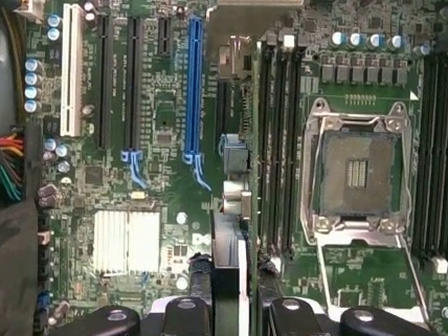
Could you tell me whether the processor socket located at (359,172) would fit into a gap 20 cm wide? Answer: Yes.
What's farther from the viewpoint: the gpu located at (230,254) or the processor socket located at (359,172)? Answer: The processor socket.
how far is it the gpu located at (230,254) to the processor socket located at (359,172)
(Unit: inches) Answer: Looks like 7.0 in.
